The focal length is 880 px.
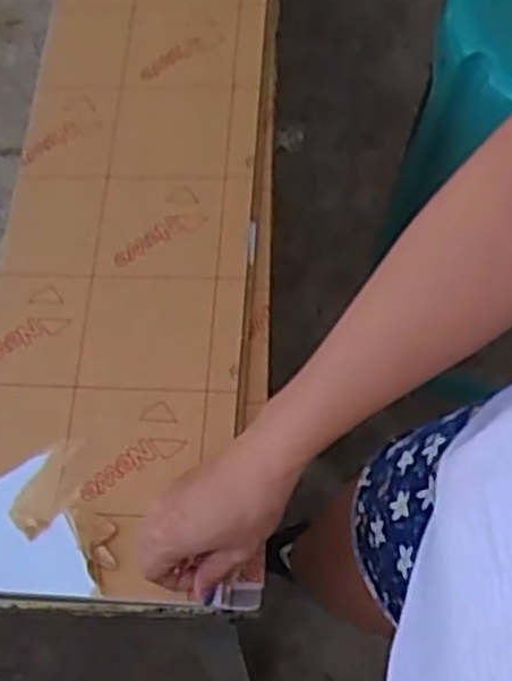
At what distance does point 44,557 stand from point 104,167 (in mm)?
352

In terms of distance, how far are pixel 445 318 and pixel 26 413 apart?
33.8cm

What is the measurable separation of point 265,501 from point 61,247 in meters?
0.320

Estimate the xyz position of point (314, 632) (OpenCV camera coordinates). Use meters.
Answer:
(0.090, 0.450, 1.320)

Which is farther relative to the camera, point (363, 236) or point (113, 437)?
point (363, 236)

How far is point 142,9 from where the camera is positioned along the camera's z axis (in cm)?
88.7

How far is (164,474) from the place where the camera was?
622 mm

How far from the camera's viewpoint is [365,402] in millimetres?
480

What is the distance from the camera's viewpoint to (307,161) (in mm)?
1840

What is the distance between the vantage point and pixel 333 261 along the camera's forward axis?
1.681 m

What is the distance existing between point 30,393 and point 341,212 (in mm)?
1130

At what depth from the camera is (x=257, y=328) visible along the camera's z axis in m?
0.694

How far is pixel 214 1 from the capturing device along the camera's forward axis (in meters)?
0.882

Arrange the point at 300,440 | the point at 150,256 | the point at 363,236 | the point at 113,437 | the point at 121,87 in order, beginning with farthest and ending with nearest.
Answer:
the point at 363,236
the point at 121,87
the point at 150,256
the point at 113,437
the point at 300,440

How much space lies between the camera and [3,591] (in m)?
0.582

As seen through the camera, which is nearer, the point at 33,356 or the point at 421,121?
the point at 33,356

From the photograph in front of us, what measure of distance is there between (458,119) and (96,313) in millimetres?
469

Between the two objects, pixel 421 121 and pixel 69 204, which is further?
pixel 421 121

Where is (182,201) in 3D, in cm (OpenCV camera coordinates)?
(-6.2, -11.4, 74.9)

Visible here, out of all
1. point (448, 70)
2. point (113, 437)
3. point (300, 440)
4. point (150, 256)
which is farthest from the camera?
point (448, 70)

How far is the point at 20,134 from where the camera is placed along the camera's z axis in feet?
2.719

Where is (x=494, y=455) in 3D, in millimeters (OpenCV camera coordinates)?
(98, 48, 367)

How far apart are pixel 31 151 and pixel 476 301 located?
1.640ft
